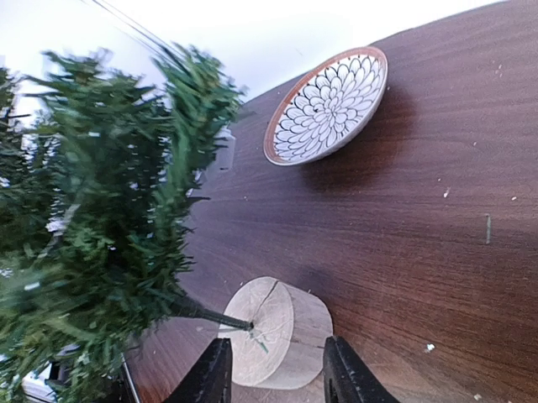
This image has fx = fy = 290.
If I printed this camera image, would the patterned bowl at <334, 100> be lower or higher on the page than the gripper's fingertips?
higher

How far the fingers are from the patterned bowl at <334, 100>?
356 millimeters

